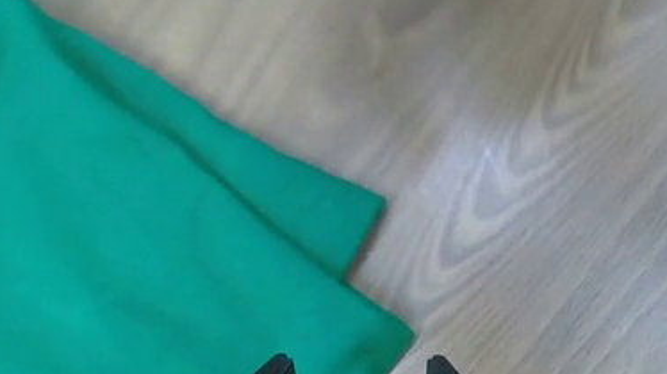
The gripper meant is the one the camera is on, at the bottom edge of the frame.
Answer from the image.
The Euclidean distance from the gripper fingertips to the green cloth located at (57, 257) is 5.9 inches.
